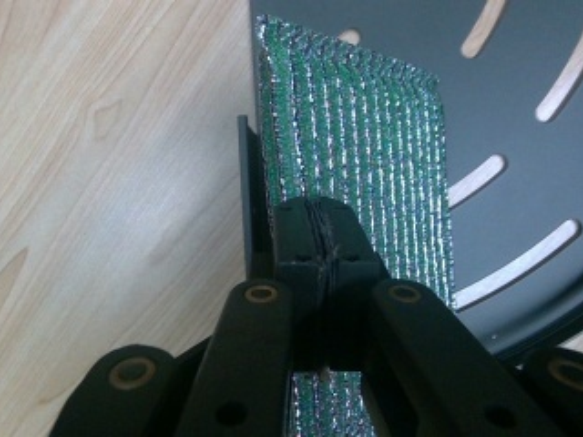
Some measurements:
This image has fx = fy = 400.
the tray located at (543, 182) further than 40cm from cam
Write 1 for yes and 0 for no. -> 0
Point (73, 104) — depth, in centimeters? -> 18cm
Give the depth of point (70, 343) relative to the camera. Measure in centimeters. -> 18cm
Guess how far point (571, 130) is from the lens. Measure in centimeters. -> 17cm
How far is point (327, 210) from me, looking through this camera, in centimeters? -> 11cm
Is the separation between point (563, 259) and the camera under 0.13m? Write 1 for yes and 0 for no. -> 0
